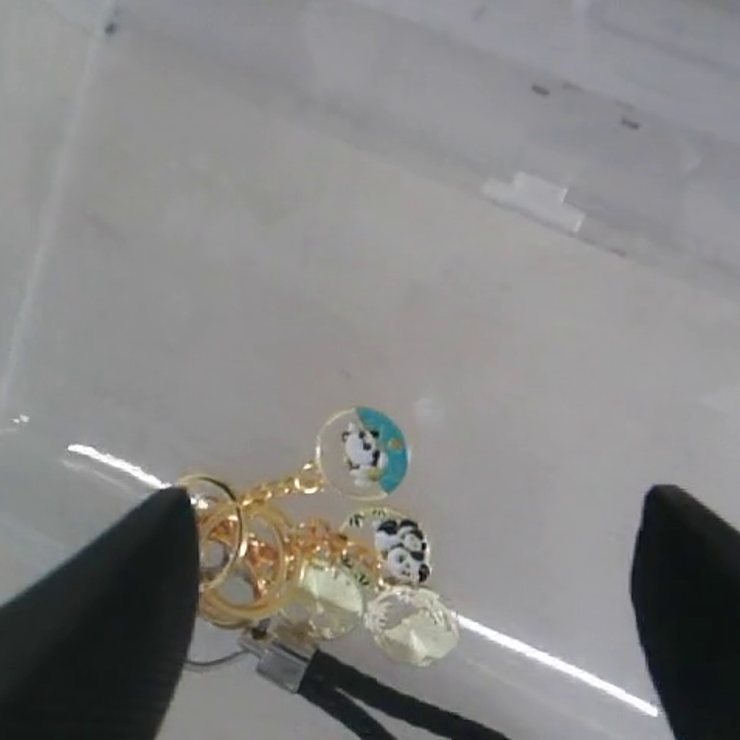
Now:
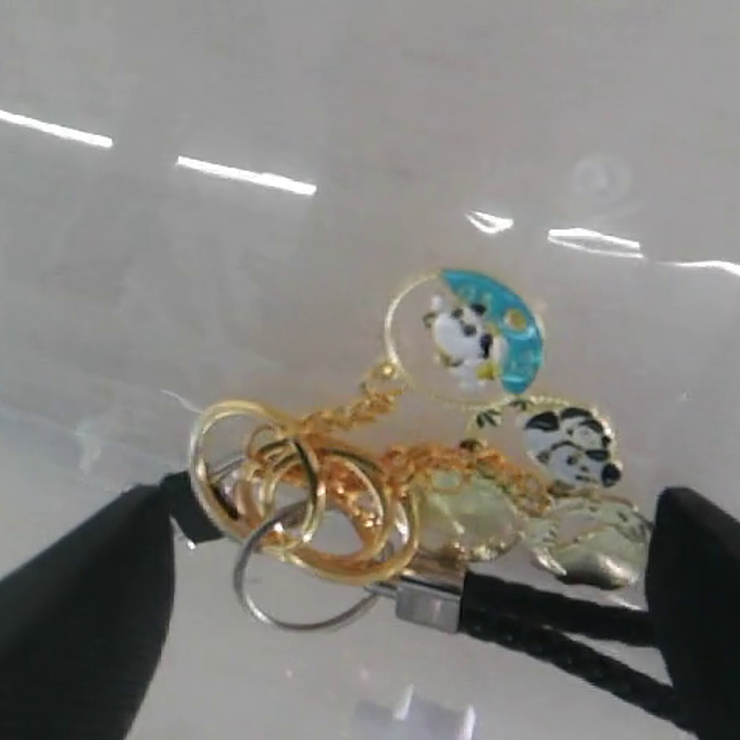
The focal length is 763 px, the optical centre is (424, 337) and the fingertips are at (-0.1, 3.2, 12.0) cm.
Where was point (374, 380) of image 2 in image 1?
[300, 472]
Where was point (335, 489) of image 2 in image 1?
[251, 551]
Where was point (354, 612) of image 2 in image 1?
[226, 660]
